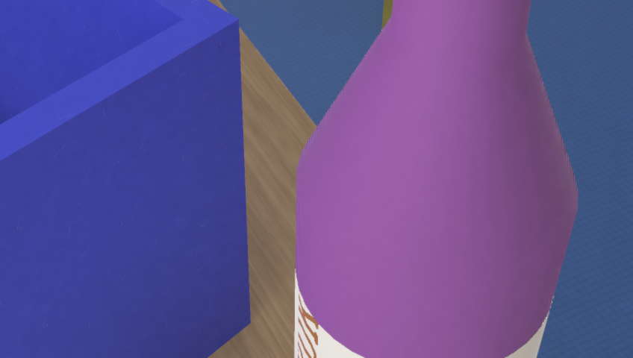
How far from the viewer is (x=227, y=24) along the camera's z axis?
0.363 m

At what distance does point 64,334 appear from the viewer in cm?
38.3

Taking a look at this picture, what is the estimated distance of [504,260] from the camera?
26.3 centimetres

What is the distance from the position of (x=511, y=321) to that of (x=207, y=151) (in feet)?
0.495

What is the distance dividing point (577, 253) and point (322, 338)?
4.094 feet

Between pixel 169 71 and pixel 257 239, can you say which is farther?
pixel 257 239

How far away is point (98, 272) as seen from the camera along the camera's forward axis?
14.93 inches

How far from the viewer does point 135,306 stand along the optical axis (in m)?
0.408

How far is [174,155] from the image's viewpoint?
0.378m

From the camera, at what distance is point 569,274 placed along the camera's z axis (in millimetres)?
1467

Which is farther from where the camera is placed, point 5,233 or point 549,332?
point 549,332

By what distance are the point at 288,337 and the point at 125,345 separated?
89 millimetres

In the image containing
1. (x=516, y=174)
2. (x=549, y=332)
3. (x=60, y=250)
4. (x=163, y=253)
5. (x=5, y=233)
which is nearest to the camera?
(x=516, y=174)

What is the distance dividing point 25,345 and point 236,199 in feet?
0.330

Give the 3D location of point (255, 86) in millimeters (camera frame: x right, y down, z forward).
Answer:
(-34, -52, 603)

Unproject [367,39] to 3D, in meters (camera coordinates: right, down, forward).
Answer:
(0.087, -0.239, 1.827)

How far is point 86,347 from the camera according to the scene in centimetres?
39.7

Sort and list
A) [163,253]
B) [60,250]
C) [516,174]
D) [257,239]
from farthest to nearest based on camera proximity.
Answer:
1. [257,239]
2. [163,253]
3. [60,250]
4. [516,174]

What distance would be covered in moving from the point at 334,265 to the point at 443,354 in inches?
1.51

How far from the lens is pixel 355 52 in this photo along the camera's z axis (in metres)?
1.801

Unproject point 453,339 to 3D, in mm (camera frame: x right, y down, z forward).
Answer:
(36, 42, 278)

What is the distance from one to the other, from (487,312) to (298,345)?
7.4 cm
